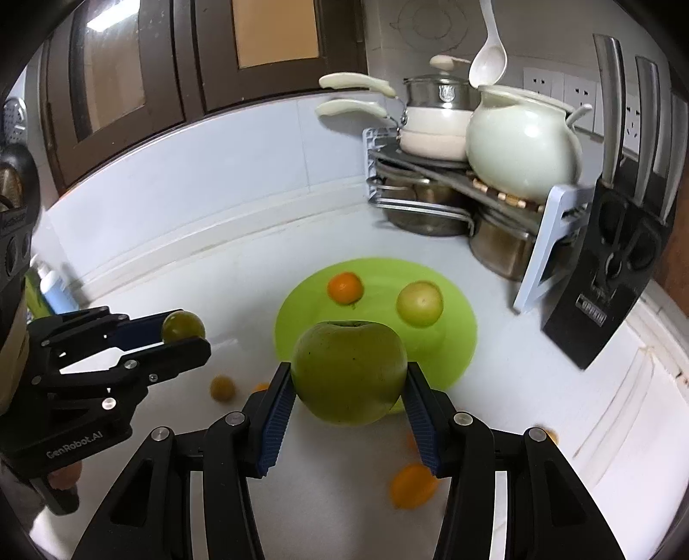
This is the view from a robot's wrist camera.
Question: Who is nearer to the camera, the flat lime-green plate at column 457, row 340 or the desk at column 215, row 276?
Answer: flat lime-green plate

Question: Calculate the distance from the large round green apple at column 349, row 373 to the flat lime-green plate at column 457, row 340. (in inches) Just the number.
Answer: 7.7

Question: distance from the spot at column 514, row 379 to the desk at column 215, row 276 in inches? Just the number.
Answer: 17.5

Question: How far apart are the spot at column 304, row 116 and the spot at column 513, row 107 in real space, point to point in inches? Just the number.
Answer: 14.5

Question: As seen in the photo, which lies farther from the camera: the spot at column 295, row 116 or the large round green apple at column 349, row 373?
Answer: spot at column 295, row 116

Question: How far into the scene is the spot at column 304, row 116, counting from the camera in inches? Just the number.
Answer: 16.1

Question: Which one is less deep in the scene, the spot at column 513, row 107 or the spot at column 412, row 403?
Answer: spot at column 412, row 403

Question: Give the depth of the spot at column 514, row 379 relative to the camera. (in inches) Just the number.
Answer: 8.9

